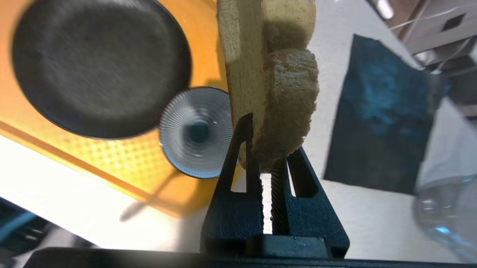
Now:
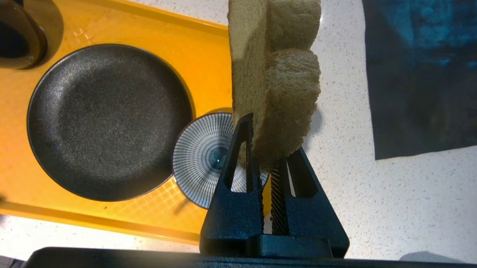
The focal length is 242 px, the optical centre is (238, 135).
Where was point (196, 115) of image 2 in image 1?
[193, 83]
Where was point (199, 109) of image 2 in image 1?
[196, 82]
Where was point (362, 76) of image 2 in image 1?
[333, 108]
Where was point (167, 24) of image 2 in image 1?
out of view
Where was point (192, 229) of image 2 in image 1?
[147, 189]
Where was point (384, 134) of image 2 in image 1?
[334, 160]
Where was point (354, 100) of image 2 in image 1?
[321, 125]
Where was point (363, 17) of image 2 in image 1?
[348, 64]
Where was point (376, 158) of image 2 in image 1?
[323, 178]
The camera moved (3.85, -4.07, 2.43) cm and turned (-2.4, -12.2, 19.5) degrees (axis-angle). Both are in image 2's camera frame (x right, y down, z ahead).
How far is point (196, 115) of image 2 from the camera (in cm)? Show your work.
Match in image 1: (193, 83)
Lens distortion: small
Without the rotation = (193, 83) rotated by (2.4, 12.2, -19.5) degrees = (228, 83)
Shift in x = 228 - 196 = 32 px
Pixels from centre = 228 - 238 = -10 px
Depth = (focal length * move right - pixels from centre * move ahead) / shift = (242 * 3.85 - (-10) * 2.43) / 32 = (931.7 - (-24.3)) / 32 = 956 / 32 = 29.9 cm
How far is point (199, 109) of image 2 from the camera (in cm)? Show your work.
Match in image 1: (196, 82)
Lens distortion: small
Without the rotation = (196, 82) rotated by (2.4, 12.2, -19.5) degrees = (230, 81)
Shift in x = 230 - 199 = 31 px
Pixels from centre = 230 - 238 = -8 px
Depth = (focal length * move right - pixels from centre * move ahead) / shift = (242 * 3.85 - (-8) * 2.43) / 31 = (931.7 - (-19.44)) / 31 = 951.14 / 31 = 30.7 cm
